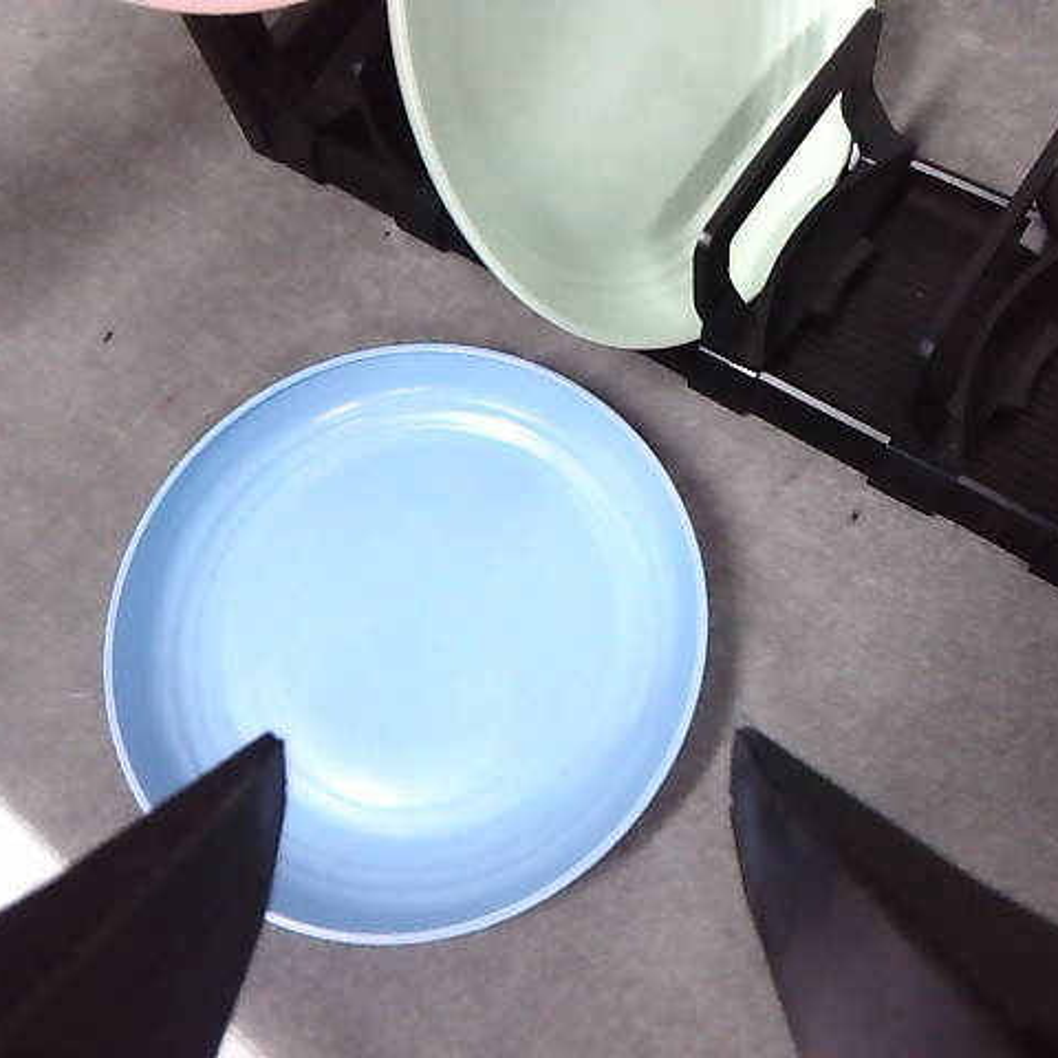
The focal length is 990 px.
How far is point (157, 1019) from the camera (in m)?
0.088
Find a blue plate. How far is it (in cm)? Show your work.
Location: (408, 627)
Endpoints: (192, 445), (630, 833)
Size in the image = sqrt((630 - 192)^2 + (833 - 445)^2) = 585 px
Real size ≈ 19.8 cm
Depth = focal length * real size / size in the image = 990 * 19.8 / 585 = 33.5 cm
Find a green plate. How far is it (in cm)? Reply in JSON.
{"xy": [600, 155], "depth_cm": 33.4}
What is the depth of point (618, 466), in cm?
33.5
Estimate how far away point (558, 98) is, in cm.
31.8
